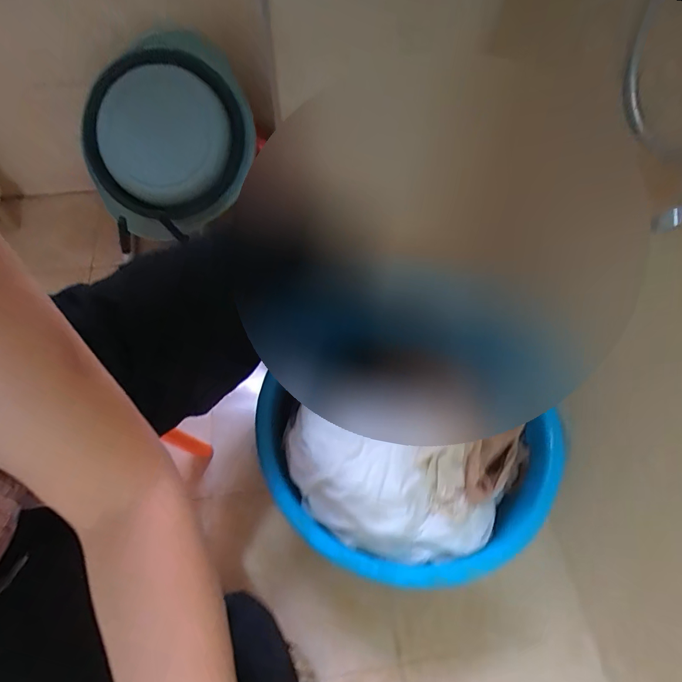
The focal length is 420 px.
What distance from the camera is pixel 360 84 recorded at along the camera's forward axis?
500mm

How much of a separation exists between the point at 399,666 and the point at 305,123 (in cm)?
93.5

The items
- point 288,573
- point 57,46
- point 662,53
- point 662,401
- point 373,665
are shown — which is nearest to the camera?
point 662,53

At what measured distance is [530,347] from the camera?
60.7 cm

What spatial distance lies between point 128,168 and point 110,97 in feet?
0.44

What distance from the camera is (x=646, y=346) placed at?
54.2 centimetres

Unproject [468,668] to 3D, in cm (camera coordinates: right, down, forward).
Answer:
(20.2, 51.7, 65.7)

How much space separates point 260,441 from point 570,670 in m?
0.61

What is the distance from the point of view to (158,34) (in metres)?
0.76

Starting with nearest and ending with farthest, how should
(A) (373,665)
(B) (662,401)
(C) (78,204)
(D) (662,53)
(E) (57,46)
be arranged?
1. (D) (662,53)
2. (B) (662,401)
3. (A) (373,665)
4. (E) (57,46)
5. (C) (78,204)

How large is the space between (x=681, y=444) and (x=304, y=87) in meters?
0.79

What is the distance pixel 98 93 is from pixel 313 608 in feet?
3.52

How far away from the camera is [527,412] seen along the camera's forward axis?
2.207 ft

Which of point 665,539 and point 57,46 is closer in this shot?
point 665,539

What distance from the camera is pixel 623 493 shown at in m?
0.66

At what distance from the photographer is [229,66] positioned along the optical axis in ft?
2.82

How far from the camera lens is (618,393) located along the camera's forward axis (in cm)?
60.4

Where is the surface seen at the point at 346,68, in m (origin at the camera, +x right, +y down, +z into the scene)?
(0.007, -0.336, 0.513)

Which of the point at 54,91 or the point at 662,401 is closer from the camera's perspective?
the point at 662,401

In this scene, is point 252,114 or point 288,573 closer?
point 288,573

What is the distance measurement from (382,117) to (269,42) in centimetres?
32.2

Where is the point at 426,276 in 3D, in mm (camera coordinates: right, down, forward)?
(134, -101, 651)

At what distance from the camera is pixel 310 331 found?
33.70 inches
